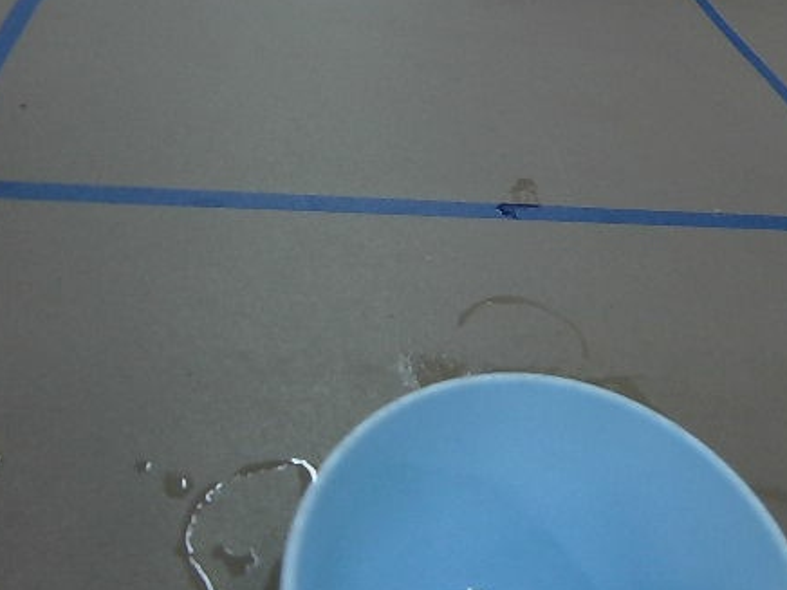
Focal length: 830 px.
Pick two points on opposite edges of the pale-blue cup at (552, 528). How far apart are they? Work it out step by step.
Physical size ≈ 7.4 cm
Endpoints: (291, 528), (778, 528)
Apparent size = 778 - 291 = 487 px
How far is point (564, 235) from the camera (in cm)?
32.6
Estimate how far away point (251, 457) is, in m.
0.224
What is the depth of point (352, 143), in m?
0.352
